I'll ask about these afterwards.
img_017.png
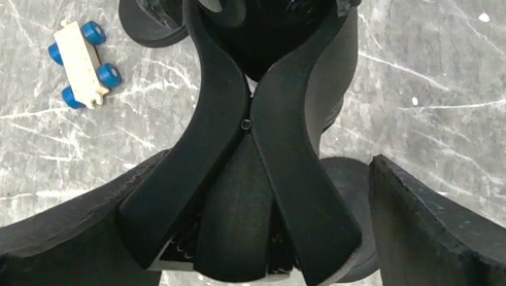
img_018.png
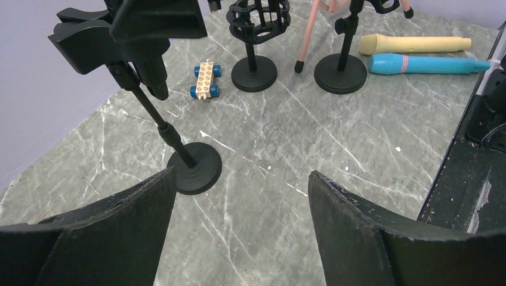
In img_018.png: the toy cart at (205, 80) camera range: 0.593 metres
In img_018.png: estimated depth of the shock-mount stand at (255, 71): 0.605 metres
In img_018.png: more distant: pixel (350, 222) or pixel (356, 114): pixel (356, 114)
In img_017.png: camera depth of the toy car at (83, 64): 0.510 metres
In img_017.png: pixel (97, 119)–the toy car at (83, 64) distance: 0.064 metres
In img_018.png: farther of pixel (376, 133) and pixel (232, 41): pixel (232, 41)
